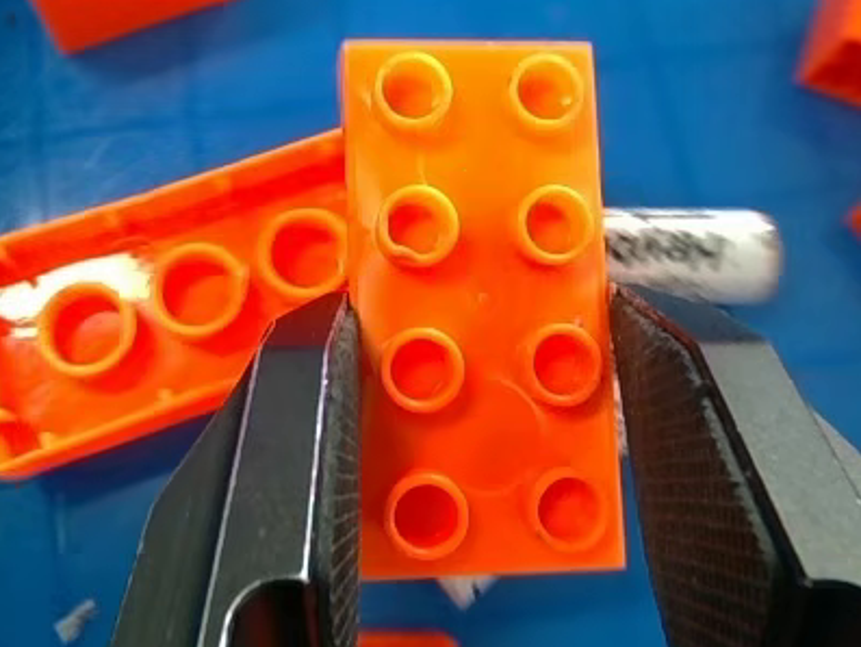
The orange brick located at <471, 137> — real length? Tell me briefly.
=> Probably 0.060 meters.
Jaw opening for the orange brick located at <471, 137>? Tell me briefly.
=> Probably around 0.028 meters.
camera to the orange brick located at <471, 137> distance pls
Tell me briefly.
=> Roughly 0.098 meters from the viewpoint.
